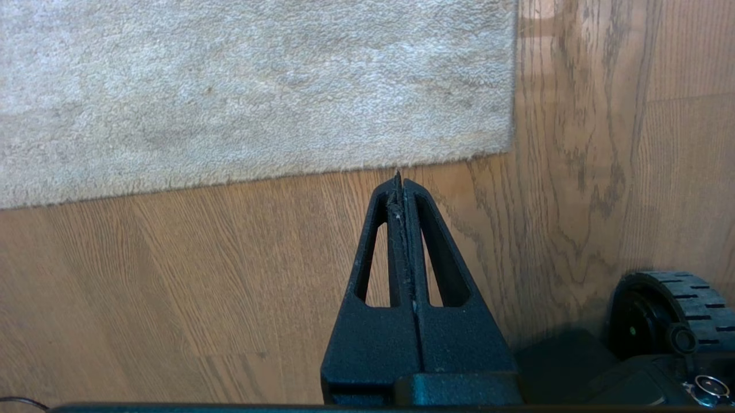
**Need the farther of pixel 510,132 and pixel 149,215 from the camera.**
pixel 149,215

**Distance from camera to pixel 455,189: does it exceed 30 centimetres? (yes/no)**
yes

**What's the camera's distance to pixel 263,249? Roughly is fine. Write numbers in words.**
fifty-one centimetres

**How far back from the lens is pixel 297,327? Roughly is fine. Write numbers in words.**
fifty-seven centimetres

**Work out how far pixel 338,105 is from the camera's viewpoint. Roughly is fine. Write numbers in words.**
forty-two centimetres

**I want to know how far pixel 660,62 is from the camera. Roughly is fine. Write numbers in words.**
forty centimetres

